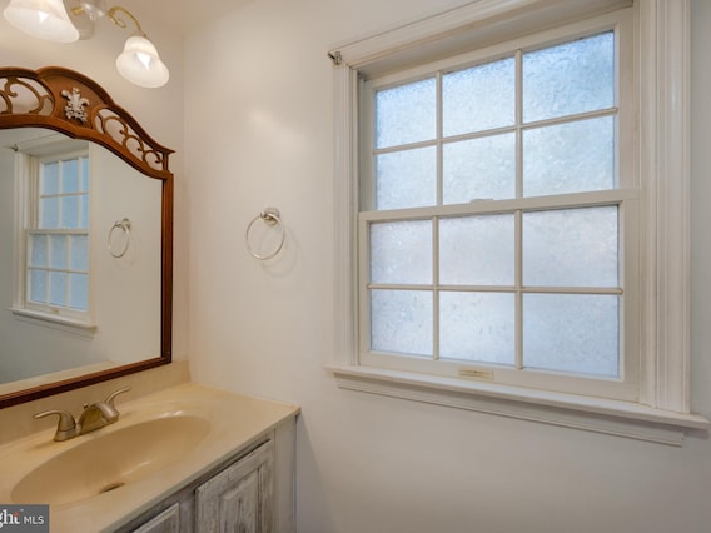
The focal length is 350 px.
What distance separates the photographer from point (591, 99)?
104cm

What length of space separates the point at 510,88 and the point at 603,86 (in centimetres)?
27

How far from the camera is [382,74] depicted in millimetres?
1327

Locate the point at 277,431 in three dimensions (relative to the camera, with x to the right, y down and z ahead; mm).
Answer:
(-292, 616, 1309)

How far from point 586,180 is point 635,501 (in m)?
0.92

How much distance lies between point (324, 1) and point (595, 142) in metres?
1.10

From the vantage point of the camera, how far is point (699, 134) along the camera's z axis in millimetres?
876

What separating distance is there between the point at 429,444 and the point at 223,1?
1.95 metres

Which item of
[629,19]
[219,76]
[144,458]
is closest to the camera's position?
[629,19]

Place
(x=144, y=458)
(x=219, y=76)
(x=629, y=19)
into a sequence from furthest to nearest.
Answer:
(x=219, y=76) > (x=144, y=458) > (x=629, y=19)

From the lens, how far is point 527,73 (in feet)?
3.66

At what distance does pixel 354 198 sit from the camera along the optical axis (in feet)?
4.30

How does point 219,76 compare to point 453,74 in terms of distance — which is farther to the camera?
point 219,76

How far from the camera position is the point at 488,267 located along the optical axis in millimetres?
1155

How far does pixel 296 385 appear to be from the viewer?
142cm

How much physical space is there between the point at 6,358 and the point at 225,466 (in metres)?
0.79

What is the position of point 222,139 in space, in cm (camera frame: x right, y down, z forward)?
(-60, -57, 157)

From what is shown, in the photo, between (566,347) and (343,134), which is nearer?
(566,347)

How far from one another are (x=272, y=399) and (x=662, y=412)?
4.25 ft

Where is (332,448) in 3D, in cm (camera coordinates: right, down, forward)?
(-9, 70, 134)

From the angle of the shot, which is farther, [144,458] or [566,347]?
[144,458]

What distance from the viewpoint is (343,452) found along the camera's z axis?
132cm

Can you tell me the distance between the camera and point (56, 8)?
1021mm
